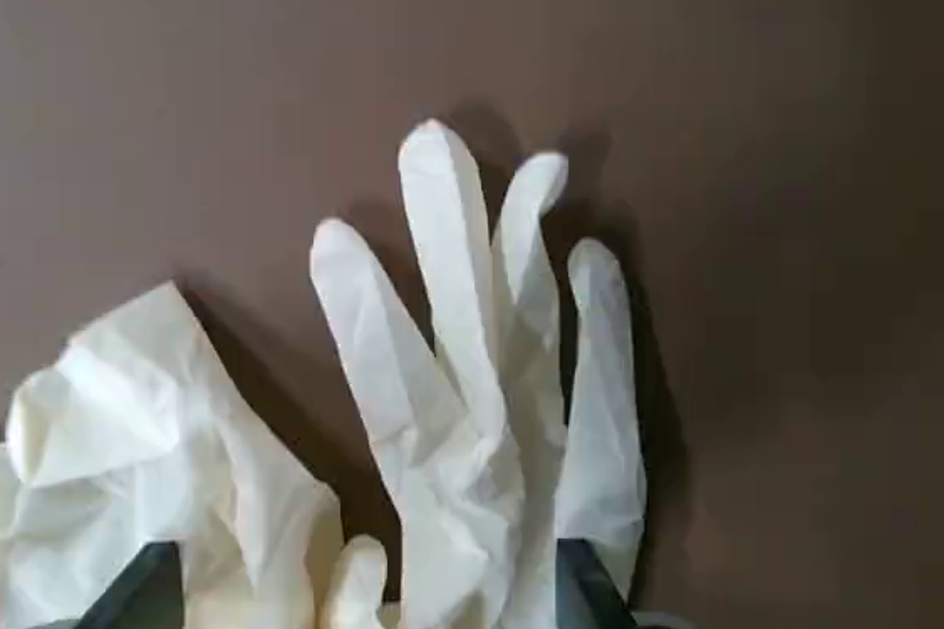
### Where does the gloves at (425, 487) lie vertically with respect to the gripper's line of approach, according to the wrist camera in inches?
0.7 inches up

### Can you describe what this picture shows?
Crumpled white disposable gloves lie on a brown surface, with the dark tips of a gripper at the bottom edge.

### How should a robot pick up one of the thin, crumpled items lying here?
Pinch a fold of the material gently and lift slowly so it doesn't tear.

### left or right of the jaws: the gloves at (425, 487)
Right

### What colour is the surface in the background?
Dark brown

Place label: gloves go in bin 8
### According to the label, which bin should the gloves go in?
Bin 8

